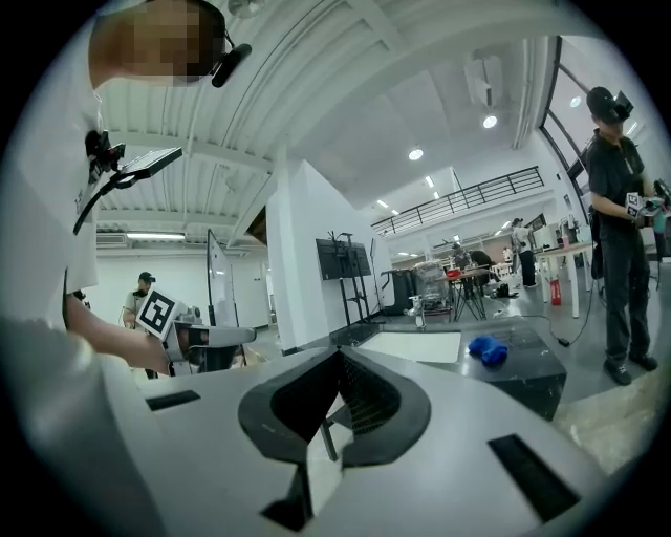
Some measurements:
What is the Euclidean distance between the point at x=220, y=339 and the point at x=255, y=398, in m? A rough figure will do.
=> 0.19
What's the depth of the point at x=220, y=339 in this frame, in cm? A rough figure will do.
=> 19
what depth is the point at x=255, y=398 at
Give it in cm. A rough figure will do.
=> 6
